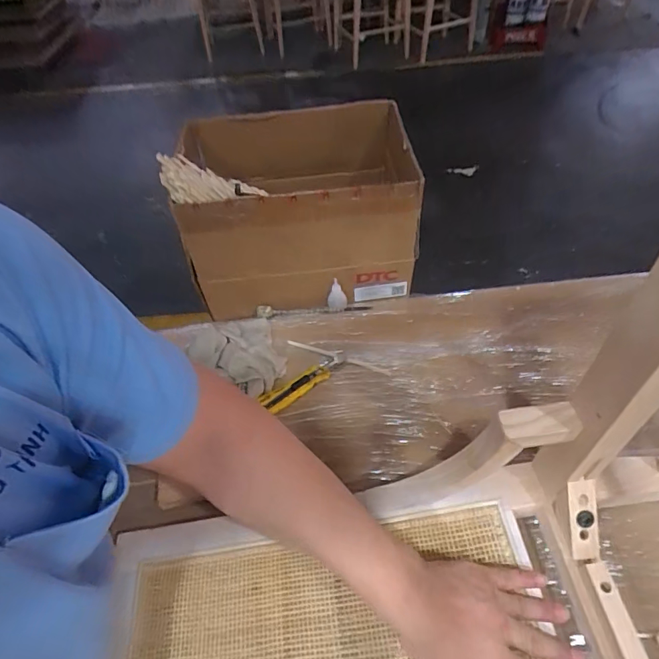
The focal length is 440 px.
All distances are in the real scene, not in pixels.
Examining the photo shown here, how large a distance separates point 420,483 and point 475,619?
15.0 centimetres

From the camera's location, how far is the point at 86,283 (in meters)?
0.277

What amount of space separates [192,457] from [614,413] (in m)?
0.361

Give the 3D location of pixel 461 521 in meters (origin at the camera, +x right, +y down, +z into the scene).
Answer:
(0.152, 0.221, 0.505)

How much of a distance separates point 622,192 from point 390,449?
1.837m

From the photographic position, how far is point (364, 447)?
64.7 cm

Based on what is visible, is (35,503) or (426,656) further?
(426,656)

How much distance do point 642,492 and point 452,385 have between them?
0.904ft

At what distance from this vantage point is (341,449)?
25.35 inches

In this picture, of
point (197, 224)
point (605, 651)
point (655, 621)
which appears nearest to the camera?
point (605, 651)

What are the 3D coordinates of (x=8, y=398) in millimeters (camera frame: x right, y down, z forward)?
(-159, 34, 217)

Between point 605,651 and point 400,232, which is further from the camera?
point 400,232

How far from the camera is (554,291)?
83.0cm

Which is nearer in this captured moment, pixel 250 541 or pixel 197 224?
pixel 250 541

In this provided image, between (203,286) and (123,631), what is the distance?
510mm

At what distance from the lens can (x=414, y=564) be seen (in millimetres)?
395

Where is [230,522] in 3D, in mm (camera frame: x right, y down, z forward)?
(-127, 249, 566)

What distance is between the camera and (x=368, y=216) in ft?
2.313

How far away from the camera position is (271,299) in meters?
0.812

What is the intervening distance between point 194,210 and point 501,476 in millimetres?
562

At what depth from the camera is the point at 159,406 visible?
0.313 meters

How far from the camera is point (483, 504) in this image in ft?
1.673

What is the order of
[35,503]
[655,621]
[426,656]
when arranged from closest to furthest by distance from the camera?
[35,503] → [426,656] → [655,621]
